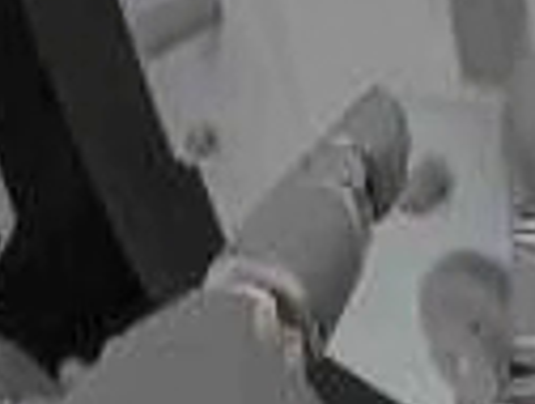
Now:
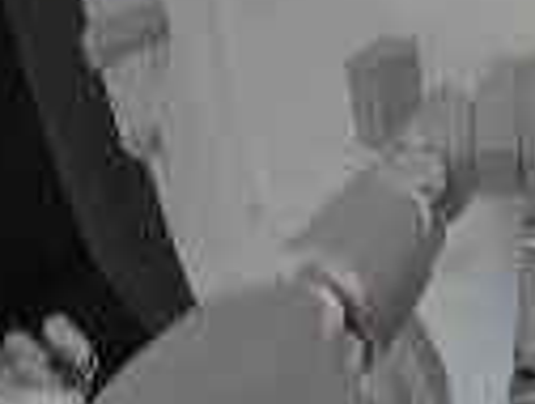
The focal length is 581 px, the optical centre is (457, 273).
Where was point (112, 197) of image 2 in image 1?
[161, 207]
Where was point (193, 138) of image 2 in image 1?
[253, 124]
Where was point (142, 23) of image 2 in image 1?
[190, 11]
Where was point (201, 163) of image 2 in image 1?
[264, 153]
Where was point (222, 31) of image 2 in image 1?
[283, 4]
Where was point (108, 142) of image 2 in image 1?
[154, 148]
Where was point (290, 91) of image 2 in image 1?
[366, 53]
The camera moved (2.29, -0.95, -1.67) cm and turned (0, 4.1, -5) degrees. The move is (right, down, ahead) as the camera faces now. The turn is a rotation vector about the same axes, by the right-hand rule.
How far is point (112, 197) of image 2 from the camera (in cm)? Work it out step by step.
Match in image 1: (161, 207)
Lens distortion: too large to triangulate
Estimated depth ≈ 47.5 cm
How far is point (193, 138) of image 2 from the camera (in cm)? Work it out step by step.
Match in image 1: (253, 124)
Lens distortion: too large to triangulate
Estimated depth ≈ 26.4 cm
